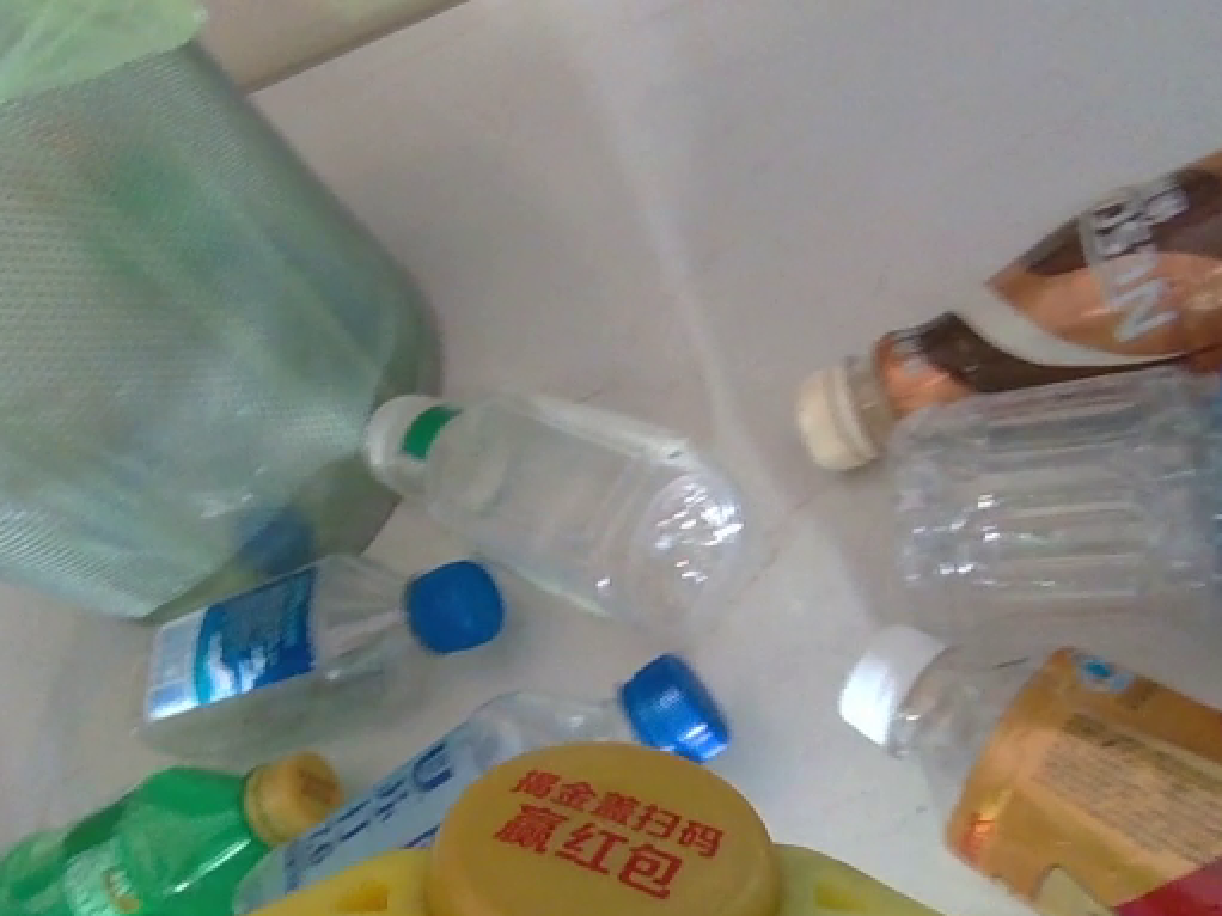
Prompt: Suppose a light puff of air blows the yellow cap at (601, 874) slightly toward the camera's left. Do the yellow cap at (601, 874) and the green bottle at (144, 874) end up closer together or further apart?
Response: Closer together

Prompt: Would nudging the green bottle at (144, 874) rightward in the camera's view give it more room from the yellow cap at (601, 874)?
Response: No

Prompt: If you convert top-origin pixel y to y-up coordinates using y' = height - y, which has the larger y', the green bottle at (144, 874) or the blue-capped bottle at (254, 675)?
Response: The blue-capped bottle

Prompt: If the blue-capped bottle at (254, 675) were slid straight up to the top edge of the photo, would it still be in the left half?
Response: Yes

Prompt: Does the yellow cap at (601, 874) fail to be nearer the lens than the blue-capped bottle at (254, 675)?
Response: No

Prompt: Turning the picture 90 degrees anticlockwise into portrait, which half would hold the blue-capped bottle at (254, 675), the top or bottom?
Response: Bottom

